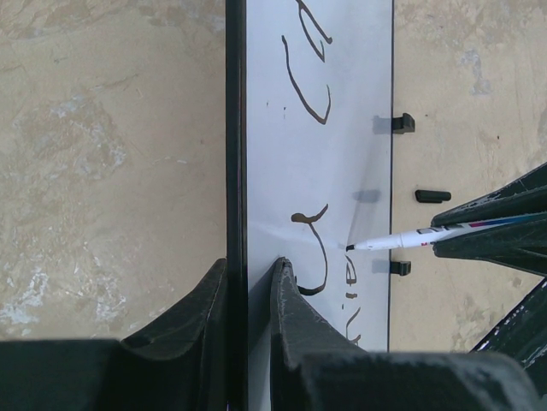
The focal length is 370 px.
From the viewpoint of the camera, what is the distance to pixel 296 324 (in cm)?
8.3

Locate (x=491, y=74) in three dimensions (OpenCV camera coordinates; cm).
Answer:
(25.8, -15.4, 43.3)

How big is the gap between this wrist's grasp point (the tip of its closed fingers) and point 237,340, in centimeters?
3.5

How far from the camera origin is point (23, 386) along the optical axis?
3.1cm

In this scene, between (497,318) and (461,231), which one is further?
(497,318)

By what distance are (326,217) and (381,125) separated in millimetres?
173

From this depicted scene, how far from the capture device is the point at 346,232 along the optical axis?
23.4 centimetres

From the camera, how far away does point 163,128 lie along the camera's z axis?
1.131ft

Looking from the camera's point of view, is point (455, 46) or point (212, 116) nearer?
point (212, 116)

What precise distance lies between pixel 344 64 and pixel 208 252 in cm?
21.5

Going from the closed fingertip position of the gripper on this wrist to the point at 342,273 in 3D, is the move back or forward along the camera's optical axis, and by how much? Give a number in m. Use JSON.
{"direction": "forward", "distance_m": 0.080}

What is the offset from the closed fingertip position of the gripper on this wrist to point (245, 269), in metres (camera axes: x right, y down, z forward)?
(-0.001, -0.005, -0.027)

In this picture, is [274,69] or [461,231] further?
[461,231]

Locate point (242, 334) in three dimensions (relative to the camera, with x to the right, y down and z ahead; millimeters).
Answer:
(-10, 41, 118)

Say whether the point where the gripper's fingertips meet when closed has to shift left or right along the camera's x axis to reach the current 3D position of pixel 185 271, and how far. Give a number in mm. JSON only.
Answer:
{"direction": "left", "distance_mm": 77}

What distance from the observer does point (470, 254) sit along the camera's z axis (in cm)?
20.2

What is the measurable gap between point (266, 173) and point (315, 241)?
0.061 metres

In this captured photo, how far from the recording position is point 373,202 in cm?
30.9

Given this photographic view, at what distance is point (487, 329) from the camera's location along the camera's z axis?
44.3cm

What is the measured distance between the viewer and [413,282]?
1.366 ft

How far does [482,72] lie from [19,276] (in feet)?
1.737

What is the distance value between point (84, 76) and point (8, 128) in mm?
78

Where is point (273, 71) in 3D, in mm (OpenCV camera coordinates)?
(0, -52, 142)

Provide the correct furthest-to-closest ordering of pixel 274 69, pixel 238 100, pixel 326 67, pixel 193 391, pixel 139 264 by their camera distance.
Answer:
1. pixel 139 264
2. pixel 326 67
3. pixel 274 69
4. pixel 238 100
5. pixel 193 391

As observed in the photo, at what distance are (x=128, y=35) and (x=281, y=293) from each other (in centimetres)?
32.3

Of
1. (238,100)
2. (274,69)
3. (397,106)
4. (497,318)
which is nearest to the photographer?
(238,100)

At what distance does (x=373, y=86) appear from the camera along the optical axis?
30.2cm
